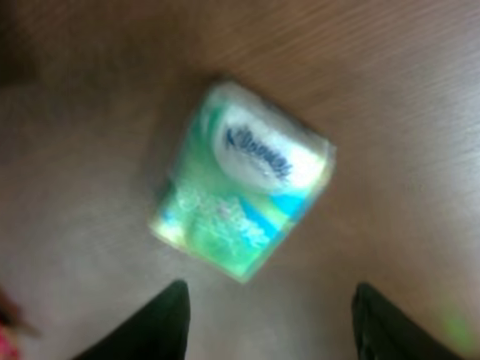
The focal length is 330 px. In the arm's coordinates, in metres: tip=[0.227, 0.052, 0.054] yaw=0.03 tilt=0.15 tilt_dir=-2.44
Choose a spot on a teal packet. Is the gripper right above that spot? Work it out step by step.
Teal packet: pixel (251, 173)
Where the gripper would land: (285, 201)
Offset right in the image ~ -0.014 m
Offset up in the image ~ 0.012 m
Image right, in the arm's axes = (cos(yaw), sin(yaw)) = (cos(0.03), sin(0.03)) = (1.000, 0.030)
Image up, in the arm's axes = (-sin(yaw), cos(yaw)) = (-0.030, 1.000)
Move = offset right * image right + offset up * image up = -0.014 * (1.000, 0.030) + 0.012 * (-0.030, 1.000) = (-0.014, 0.012) m
New position = tip + move = (0.227, 0.052) + (-0.014, 0.012) = (0.213, 0.064) m
Length of the move = sqrt((-0.014)**2 + 0.012**2) = 0.018 m
Lined up (within 0.02 m)? 0.018 < 0.02, so yes
